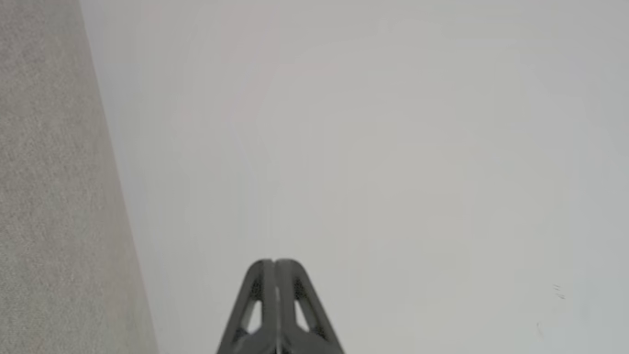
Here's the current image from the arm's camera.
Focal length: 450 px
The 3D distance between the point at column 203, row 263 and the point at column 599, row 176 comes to 566 mm.
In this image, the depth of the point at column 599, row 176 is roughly 612 mm.
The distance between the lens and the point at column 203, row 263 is 680 mm.
